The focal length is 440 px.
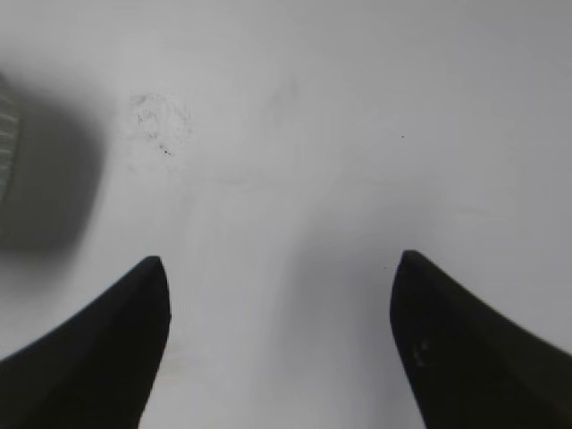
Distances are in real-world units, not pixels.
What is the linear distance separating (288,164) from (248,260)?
0.278 ft

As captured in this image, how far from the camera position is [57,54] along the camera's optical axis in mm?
340

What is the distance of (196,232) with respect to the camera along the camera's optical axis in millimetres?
353

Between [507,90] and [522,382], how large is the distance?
360 mm

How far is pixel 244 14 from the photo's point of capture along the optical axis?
350 mm

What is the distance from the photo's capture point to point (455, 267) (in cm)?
37.3

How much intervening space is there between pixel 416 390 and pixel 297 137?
0.883ft

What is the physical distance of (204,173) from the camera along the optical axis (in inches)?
13.86

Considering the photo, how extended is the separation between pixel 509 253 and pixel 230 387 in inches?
10.22

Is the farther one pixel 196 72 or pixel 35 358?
pixel 196 72

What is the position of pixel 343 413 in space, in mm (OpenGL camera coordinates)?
(46, -179, -367)

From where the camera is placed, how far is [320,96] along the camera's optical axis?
0.358 m

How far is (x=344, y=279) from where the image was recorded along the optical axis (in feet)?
1.197

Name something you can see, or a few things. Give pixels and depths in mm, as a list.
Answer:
- basket (7,134): 340 mm

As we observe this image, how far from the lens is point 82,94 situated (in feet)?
1.123

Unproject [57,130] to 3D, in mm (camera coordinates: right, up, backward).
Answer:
(-178, 53, -342)

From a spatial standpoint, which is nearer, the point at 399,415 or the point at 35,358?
the point at 35,358

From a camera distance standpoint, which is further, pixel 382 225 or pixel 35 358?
pixel 382 225
